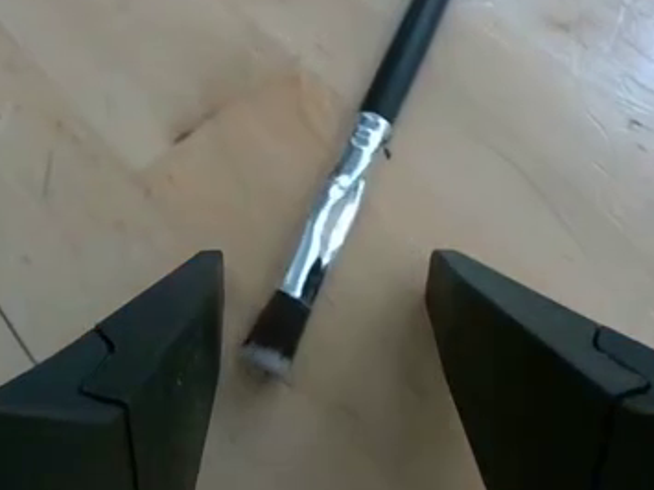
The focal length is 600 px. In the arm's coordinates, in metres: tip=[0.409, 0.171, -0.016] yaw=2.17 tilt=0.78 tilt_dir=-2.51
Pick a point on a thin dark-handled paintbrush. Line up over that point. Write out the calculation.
Thin dark-handled paintbrush: at (363, 131)
Spot straight below the gripper: (343, 284)
Error right in the image ≈ 0.005 m
Error up in the image ≈ 0.028 m
Image right, in the arm's axes = (cos(yaw), sin(yaw)) = (cos(2.17), sin(2.17)) = (-0.564, 0.826)
Image up, in the arm's axes = (-sin(yaw), cos(yaw)) = (-0.826, -0.564)
Move = error right × image right + error up × image up = 0.005 × (-0.564, 0.826) + 0.028 × (-0.826, -0.564) = (-0.026, -0.012) m
Target = tip + move = (0.409, 0.171) + (-0.026, -0.012) = (0.383, 0.159) m
Distance to move = √((-0.026)² + (-0.012)²) = 0.029 m
Lined up already (within 0.02 m)? 0.029 ≥ 0.02, so no
